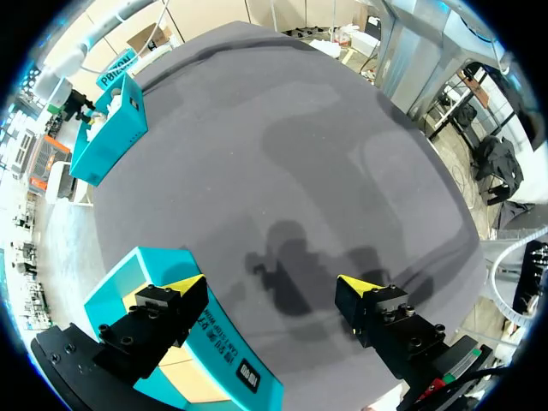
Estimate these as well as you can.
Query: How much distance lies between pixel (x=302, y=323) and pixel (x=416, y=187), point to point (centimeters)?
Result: 37.0
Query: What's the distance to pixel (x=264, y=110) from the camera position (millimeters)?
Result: 389
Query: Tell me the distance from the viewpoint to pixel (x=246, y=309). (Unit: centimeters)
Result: 29.7
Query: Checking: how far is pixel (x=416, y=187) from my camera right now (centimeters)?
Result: 30.8
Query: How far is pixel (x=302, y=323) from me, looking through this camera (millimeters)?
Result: 281
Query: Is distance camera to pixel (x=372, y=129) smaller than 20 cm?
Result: nope
